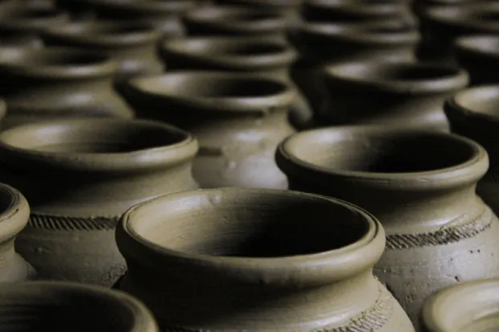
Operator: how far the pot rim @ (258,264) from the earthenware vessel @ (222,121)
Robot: about 41.8 centimetres
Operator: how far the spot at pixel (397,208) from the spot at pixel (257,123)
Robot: about 26.5 centimetres
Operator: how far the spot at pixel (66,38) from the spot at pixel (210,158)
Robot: about 41.1 centimetres
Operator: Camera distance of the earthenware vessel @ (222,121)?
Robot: about 119.9 centimetres
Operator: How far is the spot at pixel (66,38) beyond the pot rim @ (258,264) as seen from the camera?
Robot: about 74.9 centimetres
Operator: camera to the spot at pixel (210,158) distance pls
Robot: about 119.5 centimetres
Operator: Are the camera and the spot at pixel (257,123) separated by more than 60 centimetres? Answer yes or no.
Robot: yes
